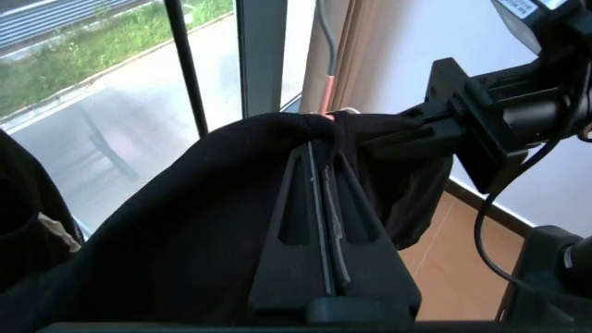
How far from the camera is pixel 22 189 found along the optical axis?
0.277 meters

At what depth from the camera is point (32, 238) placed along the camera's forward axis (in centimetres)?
29.2
